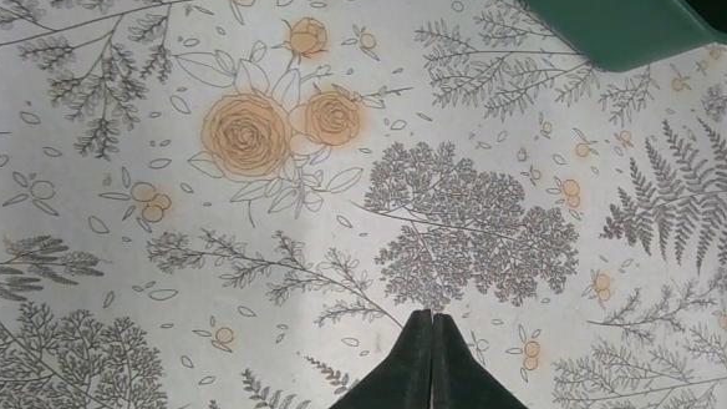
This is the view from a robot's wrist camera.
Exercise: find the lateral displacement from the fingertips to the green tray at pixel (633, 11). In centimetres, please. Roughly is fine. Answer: Right 9 centimeters
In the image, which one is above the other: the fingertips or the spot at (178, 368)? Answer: The fingertips
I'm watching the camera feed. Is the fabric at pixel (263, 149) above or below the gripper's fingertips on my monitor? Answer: Above
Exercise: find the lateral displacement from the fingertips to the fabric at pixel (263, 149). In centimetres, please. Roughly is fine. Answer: Left 8 centimeters
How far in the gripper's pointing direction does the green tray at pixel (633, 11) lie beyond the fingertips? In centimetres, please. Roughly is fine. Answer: 17 centimeters
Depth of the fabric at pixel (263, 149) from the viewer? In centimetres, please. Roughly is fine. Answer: 25 centimeters
